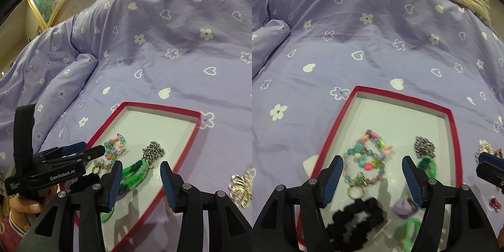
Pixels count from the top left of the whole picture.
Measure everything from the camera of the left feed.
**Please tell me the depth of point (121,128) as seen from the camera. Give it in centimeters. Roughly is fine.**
The camera is 30 cm from point (121,128).

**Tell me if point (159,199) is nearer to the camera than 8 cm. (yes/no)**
No

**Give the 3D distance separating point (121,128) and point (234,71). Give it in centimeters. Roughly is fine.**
33 cm or so.

